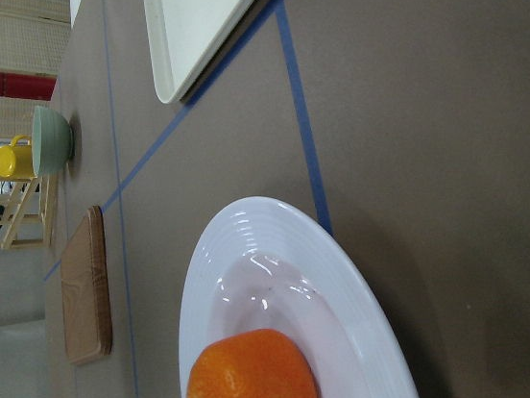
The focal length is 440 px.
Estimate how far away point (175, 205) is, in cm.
42.5
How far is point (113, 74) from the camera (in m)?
0.606
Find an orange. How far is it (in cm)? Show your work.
Position in the image: (256, 365)
Edges: (193, 365), (308, 365)
Size in the image = 308 − 193 = 115 px
Actual size ≈ 6.0 cm
Distance from the camera = focal length × actual size / size in the image = 440 × 6.0 / 115 = 23.0 cm
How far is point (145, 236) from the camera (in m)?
0.498
